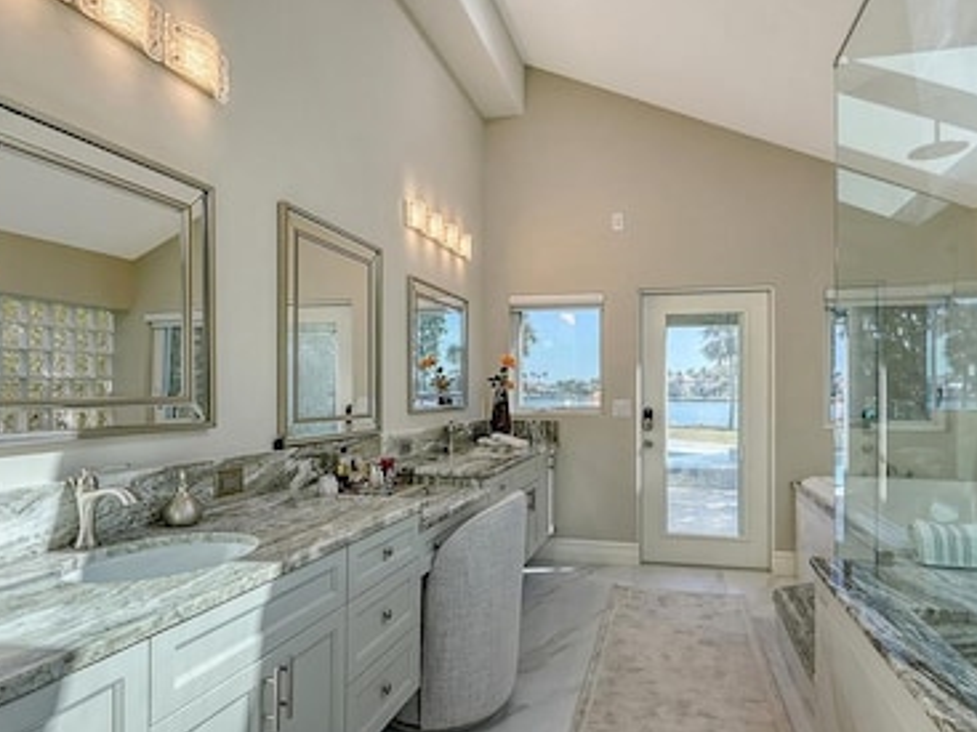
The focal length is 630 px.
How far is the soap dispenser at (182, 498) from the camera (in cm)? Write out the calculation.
Edge pixels: (186, 472), (163, 524)
True size ≈ 15.6 cm
Size in the image = √((186 − 163)² + (524 − 472)²) = 57 px
Depth = focal length × true size / size in the image = 630 × 15.6 / 57 = 172.4 cm
